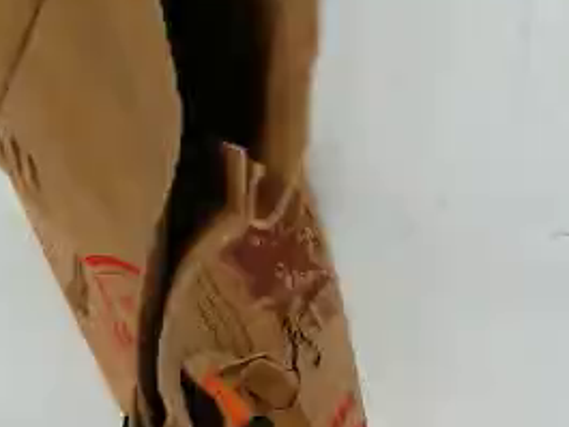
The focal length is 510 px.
Not the pixel distance, the real one: how far is point (509, 116) from point (451, 241)? A rough figure will do. Tell me briefly.
Just about 10cm.
Not the pixel distance, the real one: how far is point (348, 155) from point (325, 159)? A rough figure will do. Tell me briefly.
Just about 2cm.
Not the pixel distance, the real one: how far is point (492, 314) from point (531, 198)? A rough figure will do. Tell me briefly.
Just about 9cm.
